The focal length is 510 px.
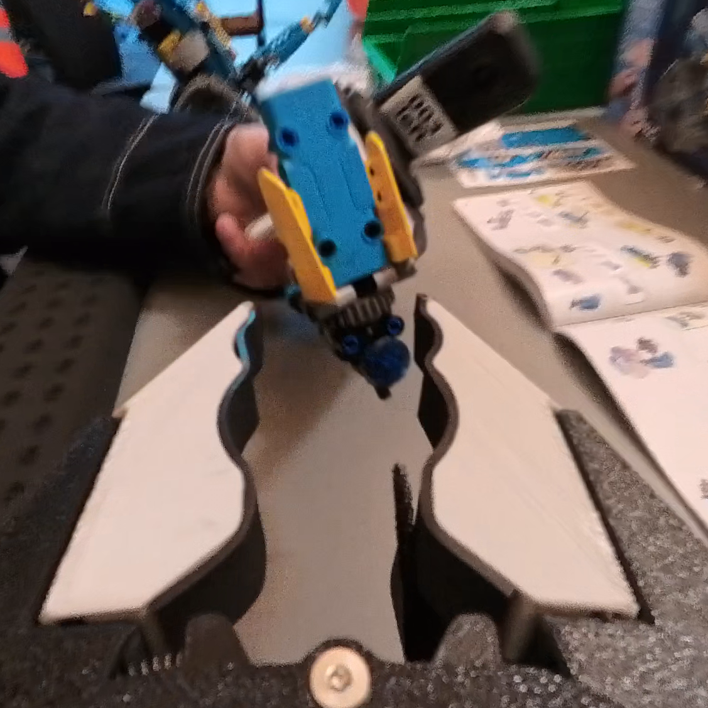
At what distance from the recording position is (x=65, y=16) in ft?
3.60

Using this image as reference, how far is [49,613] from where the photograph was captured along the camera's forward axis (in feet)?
0.20

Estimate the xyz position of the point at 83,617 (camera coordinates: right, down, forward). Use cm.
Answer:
(-3.3, 3.2, 6.1)

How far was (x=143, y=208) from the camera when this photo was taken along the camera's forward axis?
343 millimetres

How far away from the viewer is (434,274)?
15.14 inches

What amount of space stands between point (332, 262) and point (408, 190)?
141 mm

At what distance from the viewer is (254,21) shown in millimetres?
1111

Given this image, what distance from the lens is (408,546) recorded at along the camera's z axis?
0.747ft

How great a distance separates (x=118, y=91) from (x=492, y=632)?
1.20 m

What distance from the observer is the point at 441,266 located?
39.0 centimetres

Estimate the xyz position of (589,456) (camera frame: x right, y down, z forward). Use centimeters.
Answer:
(3.9, 1.7, 8.4)

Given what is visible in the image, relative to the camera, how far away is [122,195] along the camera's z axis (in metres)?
0.34

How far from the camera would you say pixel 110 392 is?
0.30m

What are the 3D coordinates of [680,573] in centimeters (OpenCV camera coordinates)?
(4.2, 2.8, 6.6)
